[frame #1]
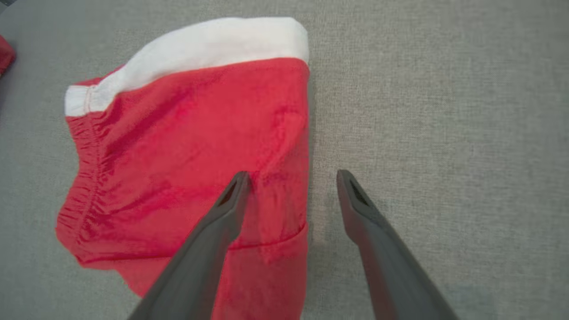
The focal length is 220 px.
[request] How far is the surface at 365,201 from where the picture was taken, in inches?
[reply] About 3.4 in
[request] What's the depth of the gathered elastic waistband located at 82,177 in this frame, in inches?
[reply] About 5.2 in
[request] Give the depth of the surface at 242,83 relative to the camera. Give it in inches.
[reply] About 4.7 in
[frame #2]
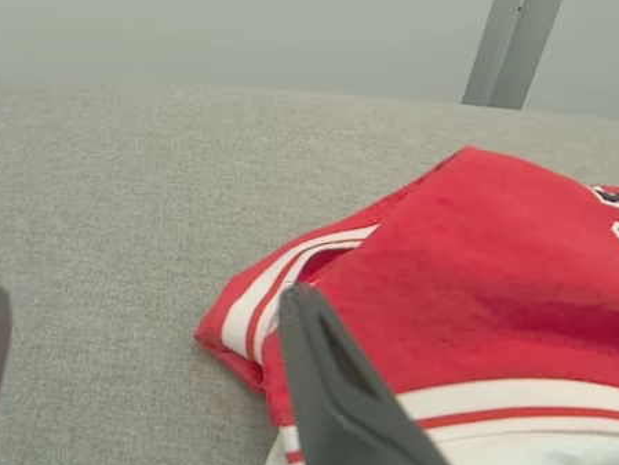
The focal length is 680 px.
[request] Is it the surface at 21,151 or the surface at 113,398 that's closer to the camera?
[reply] The surface at 113,398
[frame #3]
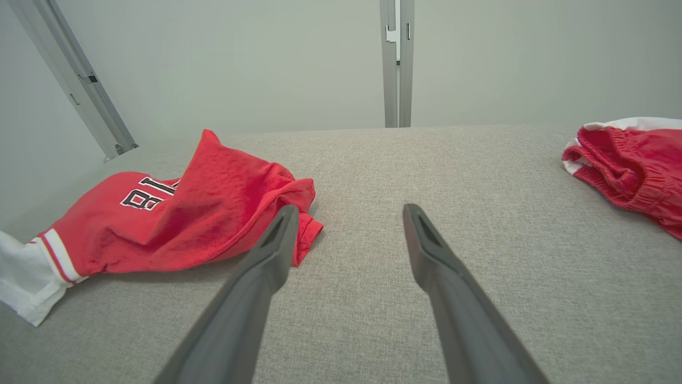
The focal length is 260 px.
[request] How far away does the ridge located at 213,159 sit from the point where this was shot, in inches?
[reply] About 8.7 in
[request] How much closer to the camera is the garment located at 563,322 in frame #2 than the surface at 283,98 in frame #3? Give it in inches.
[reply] 21.5 in
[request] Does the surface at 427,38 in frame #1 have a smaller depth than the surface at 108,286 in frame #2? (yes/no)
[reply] Yes
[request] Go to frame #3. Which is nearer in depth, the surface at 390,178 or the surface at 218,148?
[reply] The surface at 218,148
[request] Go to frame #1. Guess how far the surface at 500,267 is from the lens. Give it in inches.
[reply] About 4.6 in
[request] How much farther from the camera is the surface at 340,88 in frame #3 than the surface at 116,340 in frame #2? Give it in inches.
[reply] 19.4 in
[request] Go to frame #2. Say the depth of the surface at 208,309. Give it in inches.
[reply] About 11.2 in
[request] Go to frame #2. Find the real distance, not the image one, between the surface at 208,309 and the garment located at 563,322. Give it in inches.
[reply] About 5.0 in
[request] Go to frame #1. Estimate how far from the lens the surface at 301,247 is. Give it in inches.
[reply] About 4.7 in
